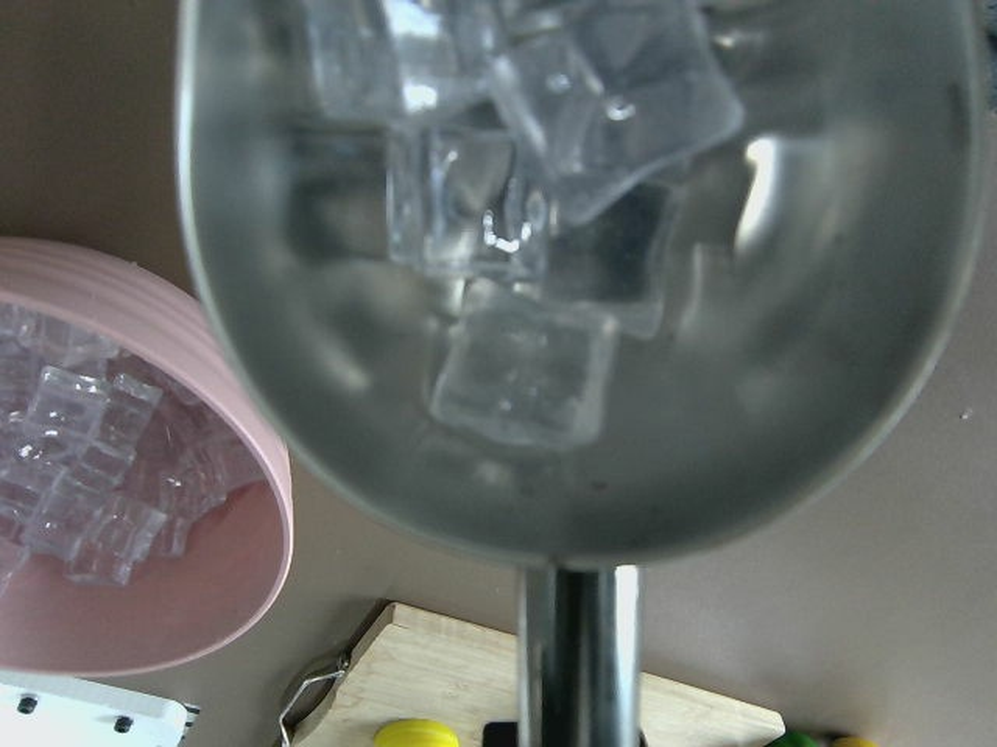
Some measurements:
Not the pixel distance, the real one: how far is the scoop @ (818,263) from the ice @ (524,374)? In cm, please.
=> 6.9 cm
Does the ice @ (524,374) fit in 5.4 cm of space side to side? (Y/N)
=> Y
